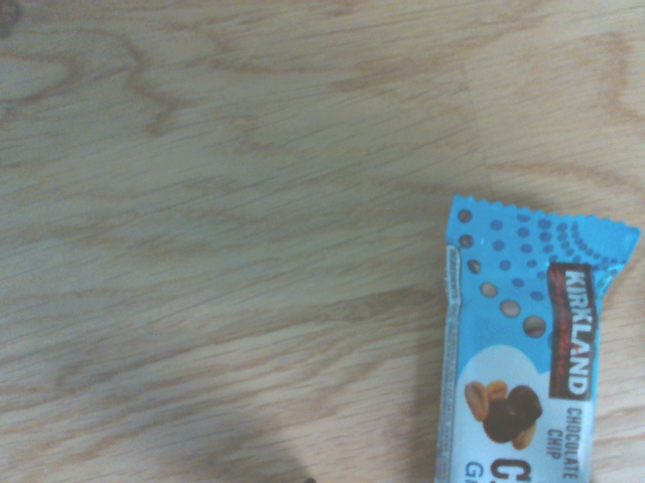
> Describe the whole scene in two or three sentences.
A wrapped Kirkland chocolate chip snack bar in a blue and white wrapper lies on a light wood-grain surface, partly cut off by the bottom edge of the photo. The wrapper has a dotted pattern and a picture of nuts and chocolate. The rest of the surface is mostly empty.
> What's the distance to the bar at (524,352) from the camera position (centimetres)?
12.3
> What's the z-distance of point (333,62) from the camera (centimetres)?
14.2
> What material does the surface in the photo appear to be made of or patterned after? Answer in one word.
Wood
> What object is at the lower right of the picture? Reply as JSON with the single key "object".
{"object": "wrapped snack bar"}
